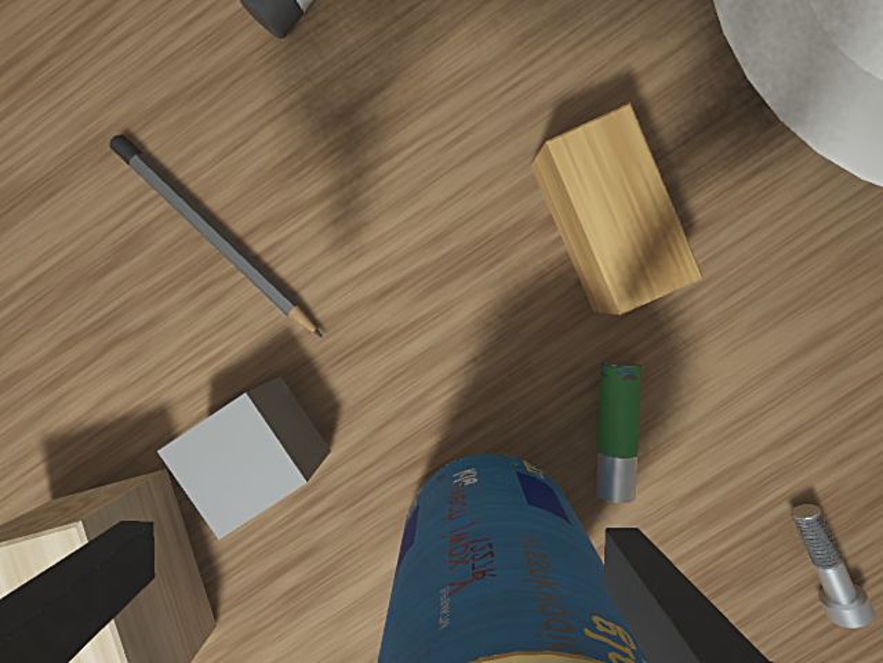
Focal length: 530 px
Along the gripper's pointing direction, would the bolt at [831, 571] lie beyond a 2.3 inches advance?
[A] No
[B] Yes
B
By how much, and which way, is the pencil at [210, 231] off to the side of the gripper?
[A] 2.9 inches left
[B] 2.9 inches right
A
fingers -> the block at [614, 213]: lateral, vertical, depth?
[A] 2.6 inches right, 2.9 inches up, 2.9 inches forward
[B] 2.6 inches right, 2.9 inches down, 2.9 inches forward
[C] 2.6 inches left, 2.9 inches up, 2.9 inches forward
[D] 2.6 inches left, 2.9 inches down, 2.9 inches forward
A
